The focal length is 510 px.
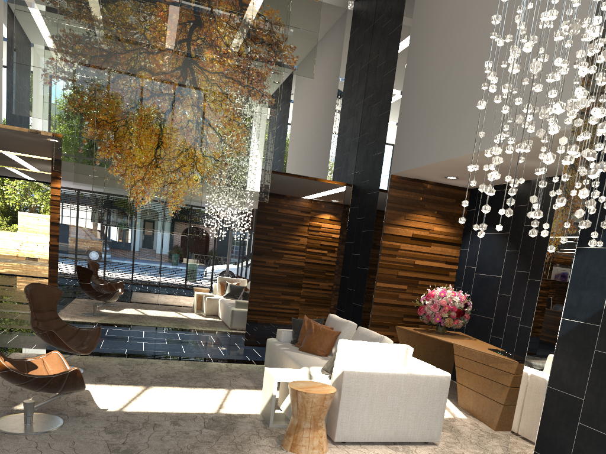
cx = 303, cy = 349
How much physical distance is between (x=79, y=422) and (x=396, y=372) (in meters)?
2.65

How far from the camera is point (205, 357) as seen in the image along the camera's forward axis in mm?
7143

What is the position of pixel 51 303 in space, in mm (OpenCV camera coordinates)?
(-2784, -508, 5642)

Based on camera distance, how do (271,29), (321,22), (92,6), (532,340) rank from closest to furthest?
1. (532,340)
2. (92,6)
3. (271,29)
4. (321,22)

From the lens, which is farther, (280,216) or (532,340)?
(280,216)

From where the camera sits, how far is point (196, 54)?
6.45 meters

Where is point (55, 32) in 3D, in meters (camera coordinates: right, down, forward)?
(-2.89, -3.71, 5.98)

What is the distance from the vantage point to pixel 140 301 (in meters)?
7.75

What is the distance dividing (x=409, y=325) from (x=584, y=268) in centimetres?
377

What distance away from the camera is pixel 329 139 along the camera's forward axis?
808cm

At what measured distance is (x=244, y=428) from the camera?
448 centimetres

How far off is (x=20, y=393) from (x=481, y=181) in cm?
602

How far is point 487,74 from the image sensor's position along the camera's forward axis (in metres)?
2.72

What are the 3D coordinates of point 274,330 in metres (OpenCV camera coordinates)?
(-0.58, -0.40, 10.52)

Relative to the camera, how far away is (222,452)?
12.8ft

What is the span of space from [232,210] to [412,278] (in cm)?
293

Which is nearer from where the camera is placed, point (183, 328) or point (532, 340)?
point (532, 340)

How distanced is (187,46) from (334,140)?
2.62 m

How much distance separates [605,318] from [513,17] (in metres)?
3.13

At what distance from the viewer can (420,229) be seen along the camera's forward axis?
7350mm

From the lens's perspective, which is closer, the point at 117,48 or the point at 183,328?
the point at 117,48

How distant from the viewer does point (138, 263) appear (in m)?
7.63

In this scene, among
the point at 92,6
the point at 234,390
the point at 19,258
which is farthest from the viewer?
the point at 19,258
